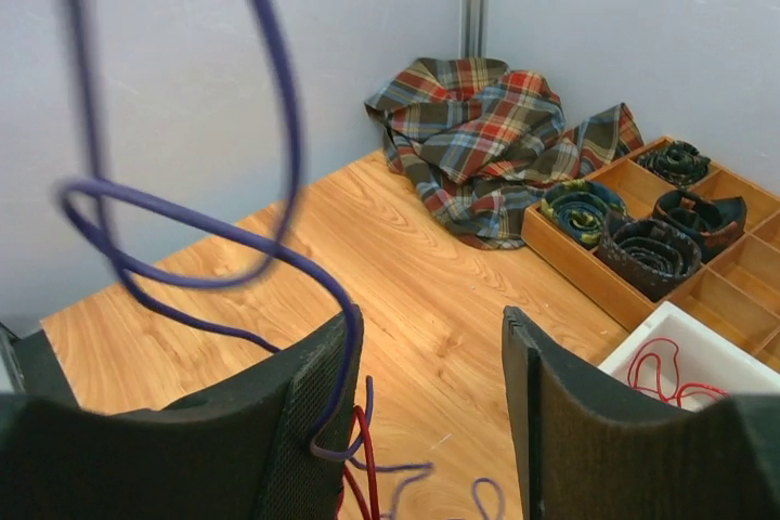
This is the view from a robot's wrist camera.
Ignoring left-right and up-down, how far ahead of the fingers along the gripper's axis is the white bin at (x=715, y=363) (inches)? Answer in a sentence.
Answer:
Along where the gripper points, the separation between its tips and the white bin at (x=715, y=363) is 4.0 in.
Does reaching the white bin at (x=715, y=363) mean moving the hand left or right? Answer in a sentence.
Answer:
Compared with the jaws, the white bin at (x=715, y=363) is off to the right.
